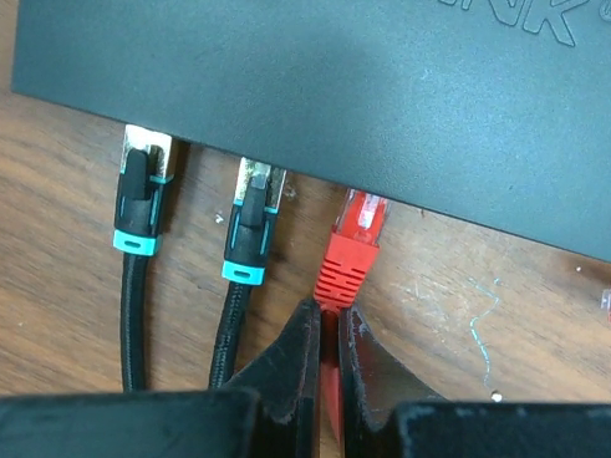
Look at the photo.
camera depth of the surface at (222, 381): 14.7 centimetres.
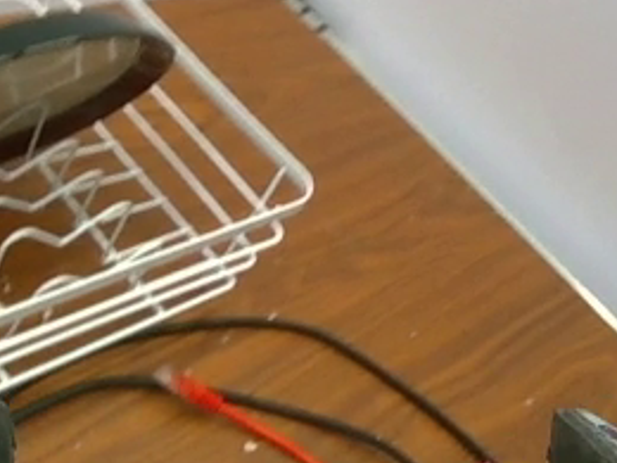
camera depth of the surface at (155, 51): 54.2 centimetres.
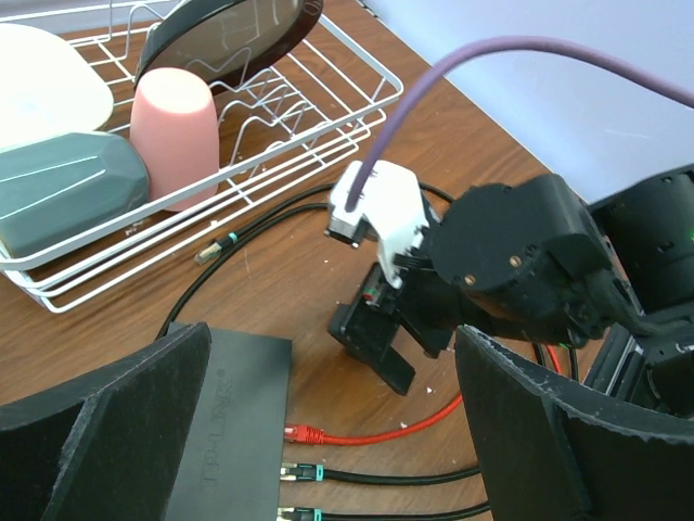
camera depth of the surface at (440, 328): 30.1 centimetres.
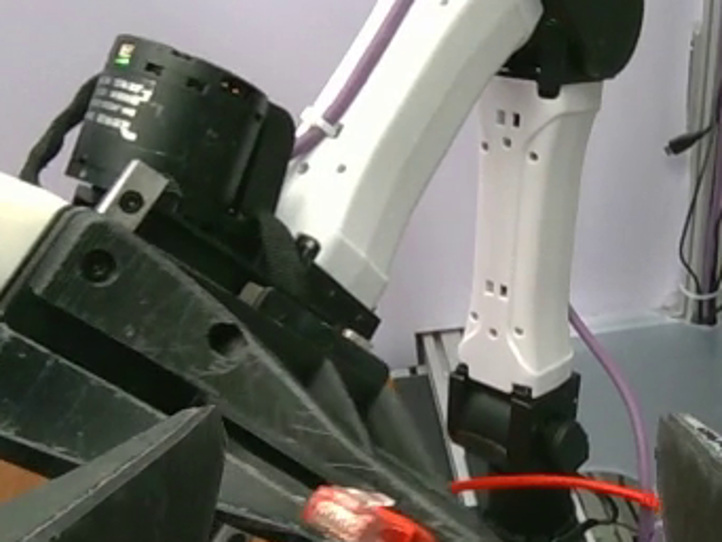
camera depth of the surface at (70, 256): 19.0 centimetres.
